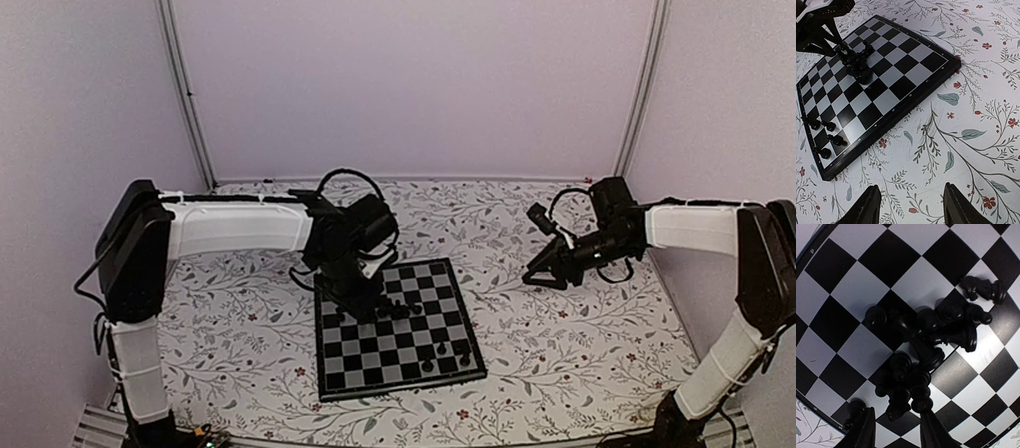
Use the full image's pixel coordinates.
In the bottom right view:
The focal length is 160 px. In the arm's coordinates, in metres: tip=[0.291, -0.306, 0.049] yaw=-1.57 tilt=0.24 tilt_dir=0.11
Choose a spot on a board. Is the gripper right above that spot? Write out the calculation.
Board: at (819, 284)
Going straight down, the gripper lands at: (897, 414)
Gap right in the image ~ -0.059 m
Gap up in the image ~ 0.084 m
Image right, in the arm's axes = (cos(yaw), sin(yaw)) = (cos(-1.57), sin(-1.57)) = (0.001, -1.000)
Image up, in the arm's axes = (-sin(yaw), cos(yaw)) = (1.000, 0.001)
Move = gap right * image right + gap up * image up = -0.059 * (0.001, -1.000) + 0.084 * (1.000, 0.001) = (0.084, 0.059) m
New position = tip + move = (0.291, -0.306) + (0.084, 0.059) = (0.375, -0.247) m
Length of the move = sqrt(0.084**2 + 0.059**2) = 0.103 m
Lined up (within 0.02 m)? 0.103 >= 0.02, so no
